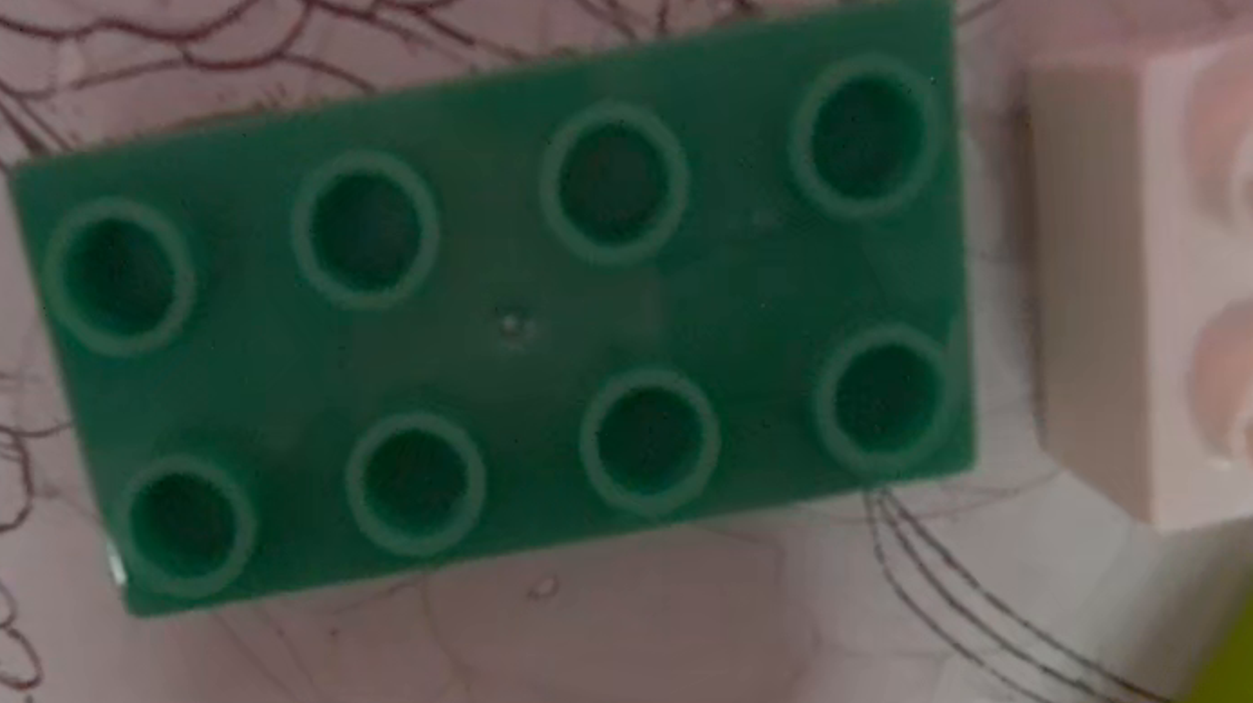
Operator: The long dark green plastic brick @ [570, 299] less wide than 70 mm? Reply YES or NO.
Robot: YES
Operator: Can u tell how long the long dark green plastic brick @ [570, 299] is
Robot: about 61 mm
Operator: Depth reading at the long dark green plastic brick @ [570, 299]?
Robot: about 83 mm
